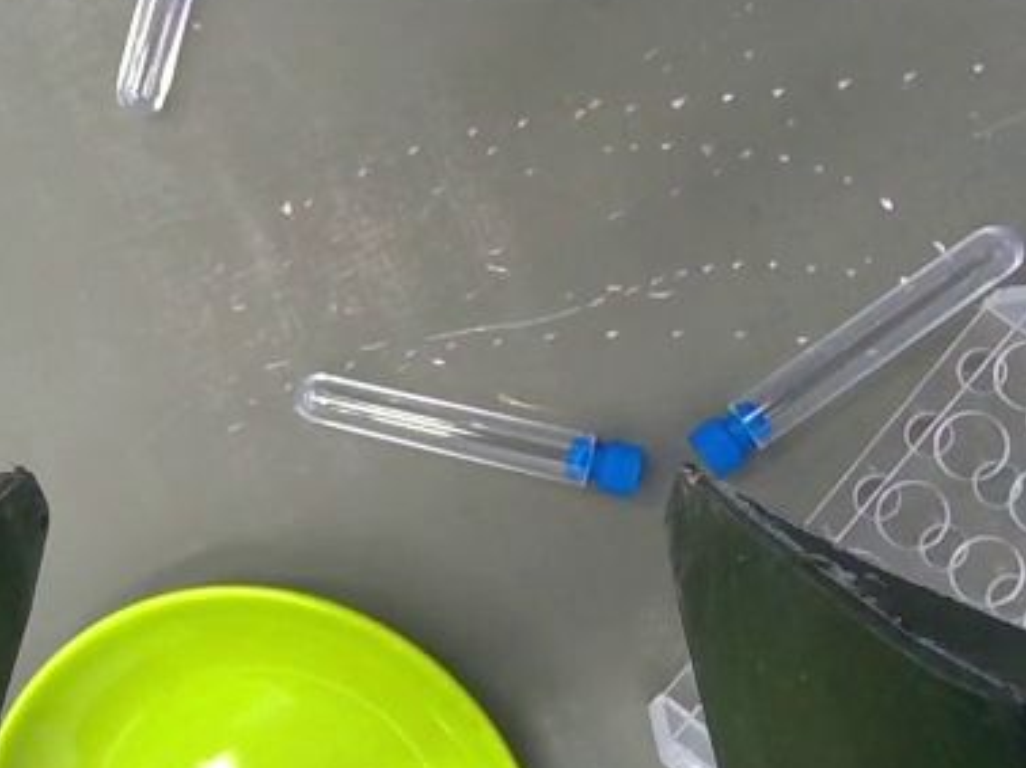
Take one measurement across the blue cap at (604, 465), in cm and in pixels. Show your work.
Actual size: about 1.8 cm
Edges: (569, 458), (644, 473)
Size in the image = sqrt((644 - 569)^2 + (473 - 458)^2) = 76 px
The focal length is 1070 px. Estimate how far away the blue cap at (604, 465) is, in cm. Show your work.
Distance from the camera = focal length * actual size / size in the image = 1070 * 1.8 / 76 = 25.3 cm
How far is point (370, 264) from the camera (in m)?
0.277
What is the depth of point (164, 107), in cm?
28.6
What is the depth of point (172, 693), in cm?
28.1
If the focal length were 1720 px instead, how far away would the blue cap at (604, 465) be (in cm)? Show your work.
Distance from the camera = focal length * actual size / size in the image = 1720 * 1.8 / 76 = 40.7 cm
